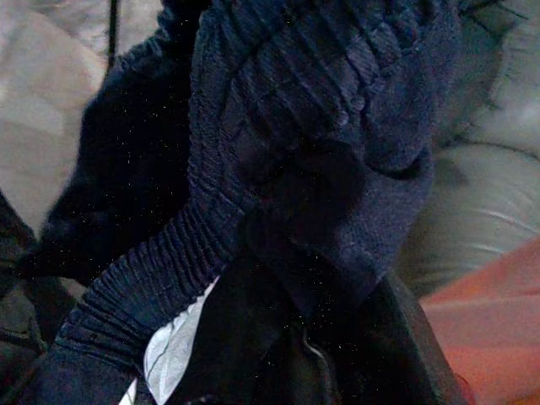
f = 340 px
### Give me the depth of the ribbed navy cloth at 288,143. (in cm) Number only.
6.7

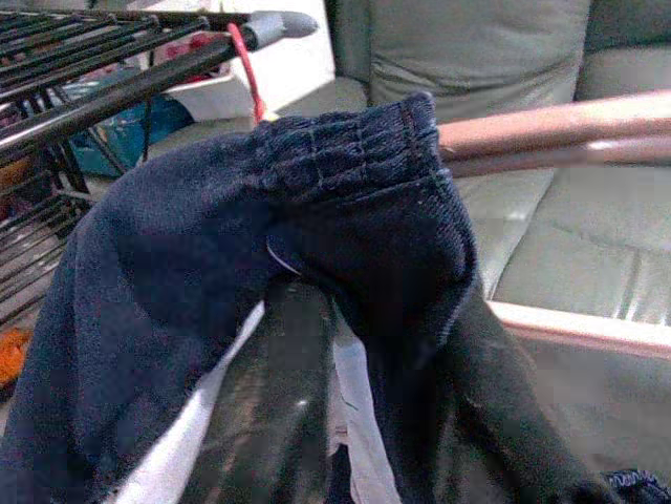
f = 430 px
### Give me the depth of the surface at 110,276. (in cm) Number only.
9.5

